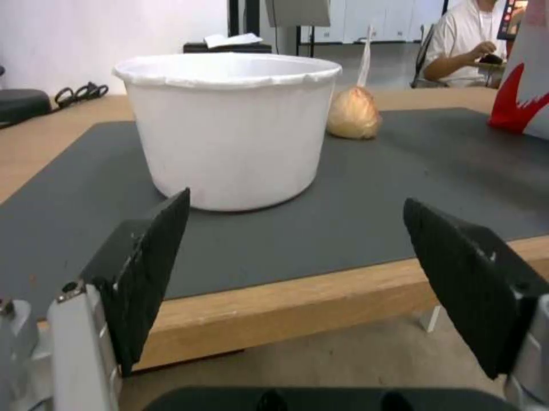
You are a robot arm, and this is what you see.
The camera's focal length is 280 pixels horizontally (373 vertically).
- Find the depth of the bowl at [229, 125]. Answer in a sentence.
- Seen from the camera, the bowl at [229, 125] lies at a depth of 0.226 metres.
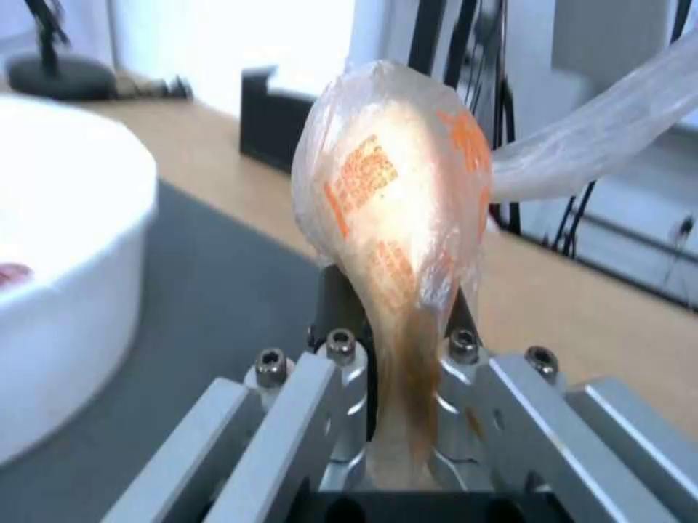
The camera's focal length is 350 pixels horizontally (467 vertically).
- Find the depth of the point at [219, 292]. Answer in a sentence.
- Seen from the camera, the point at [219, 292] lies at a depth of 0.337 metres.
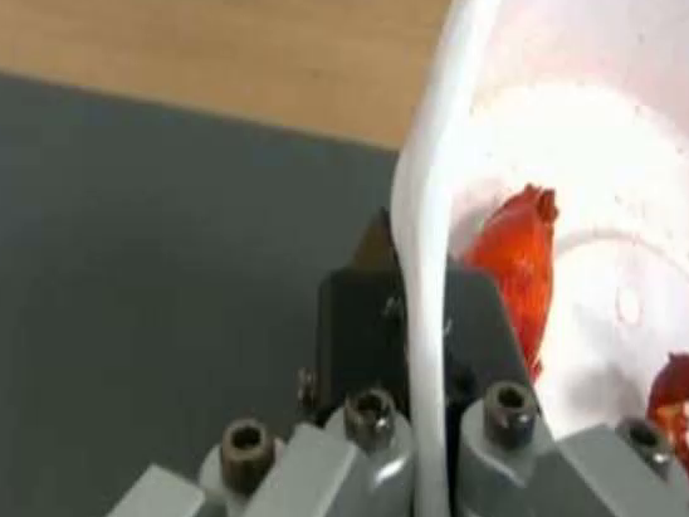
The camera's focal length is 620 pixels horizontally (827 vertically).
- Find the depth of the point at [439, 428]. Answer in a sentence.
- Seen from the camera, the point at [439, 428] lies at a depth of 0.106 metres.
